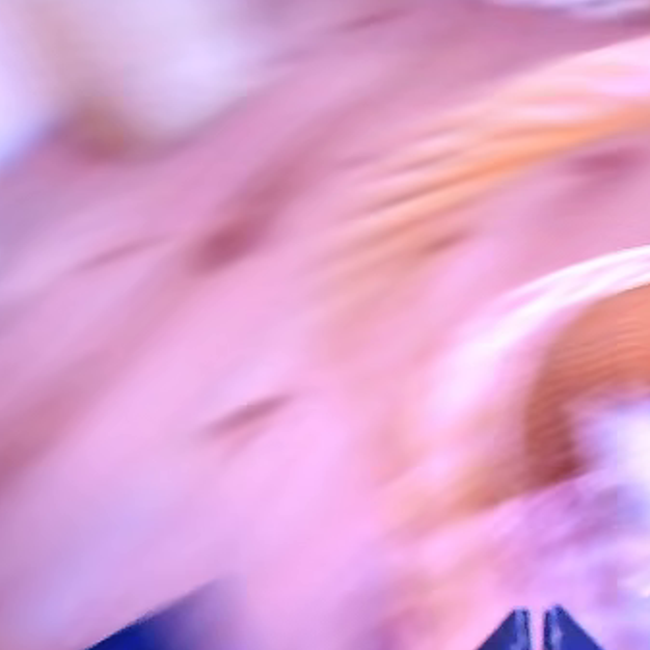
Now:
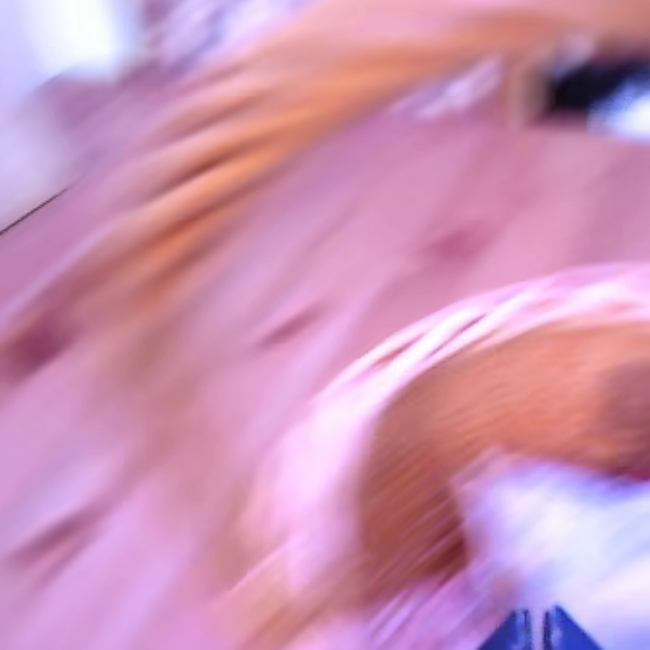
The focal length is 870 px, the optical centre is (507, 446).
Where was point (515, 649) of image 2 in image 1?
on the gripper
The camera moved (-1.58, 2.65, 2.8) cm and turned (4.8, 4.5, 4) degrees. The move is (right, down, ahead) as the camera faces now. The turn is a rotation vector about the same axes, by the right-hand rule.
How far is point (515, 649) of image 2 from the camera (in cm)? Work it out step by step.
Same point in image 1: it moves with the camera, so can't triangulate
Depth ≈ 11.5 cm
